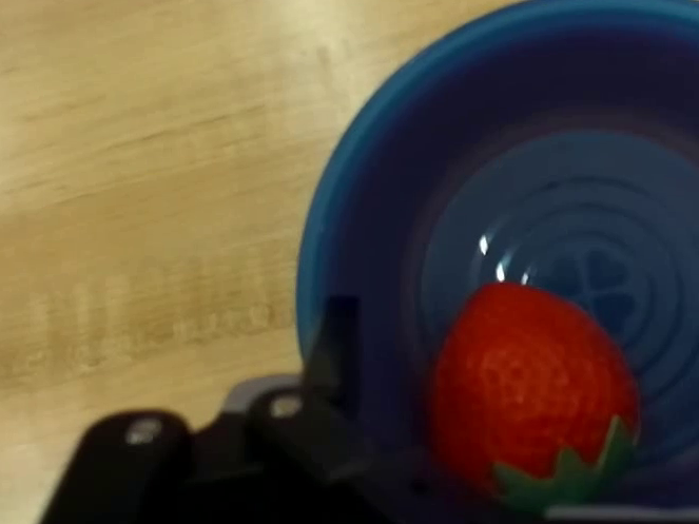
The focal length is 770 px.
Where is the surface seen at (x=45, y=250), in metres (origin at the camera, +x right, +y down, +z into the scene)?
(-0.091, -0.004, 0.246)

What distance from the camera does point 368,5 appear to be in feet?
0.735

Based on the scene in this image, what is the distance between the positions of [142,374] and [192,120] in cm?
7.6

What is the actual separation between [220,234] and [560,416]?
0.403 ft

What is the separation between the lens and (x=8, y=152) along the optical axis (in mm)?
252

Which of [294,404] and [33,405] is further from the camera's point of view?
[33,405]

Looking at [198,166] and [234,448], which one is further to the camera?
[198,166]

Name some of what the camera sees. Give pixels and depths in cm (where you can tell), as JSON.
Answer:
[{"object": "red strawberry", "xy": [531, 377]}, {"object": "blue bowl", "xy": [632, 66], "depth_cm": 14.0}]

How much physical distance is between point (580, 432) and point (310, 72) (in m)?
0.134

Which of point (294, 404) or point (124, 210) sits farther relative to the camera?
point (124, 210)

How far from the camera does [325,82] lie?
0.741 ft

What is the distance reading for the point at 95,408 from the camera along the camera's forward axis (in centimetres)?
23.8

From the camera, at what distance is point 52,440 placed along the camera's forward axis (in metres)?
0.241

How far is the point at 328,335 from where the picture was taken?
138mm

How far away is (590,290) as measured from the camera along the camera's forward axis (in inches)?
6.93

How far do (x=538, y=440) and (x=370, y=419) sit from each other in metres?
0.038

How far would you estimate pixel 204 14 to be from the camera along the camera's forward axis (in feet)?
0.781

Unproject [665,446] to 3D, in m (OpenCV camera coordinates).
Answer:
(0.071, 0.042, 0.169)
